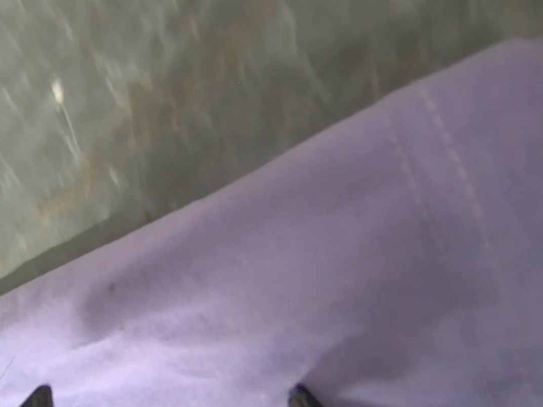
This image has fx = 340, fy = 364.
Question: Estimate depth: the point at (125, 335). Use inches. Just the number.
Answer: 4.1

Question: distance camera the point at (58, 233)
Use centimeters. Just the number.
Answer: 10.8

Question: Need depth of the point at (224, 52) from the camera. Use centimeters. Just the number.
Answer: 8.8

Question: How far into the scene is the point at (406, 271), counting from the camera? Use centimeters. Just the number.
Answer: 9.0

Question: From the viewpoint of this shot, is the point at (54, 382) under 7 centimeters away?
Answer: No.

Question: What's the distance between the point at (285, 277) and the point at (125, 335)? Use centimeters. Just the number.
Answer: 5.6

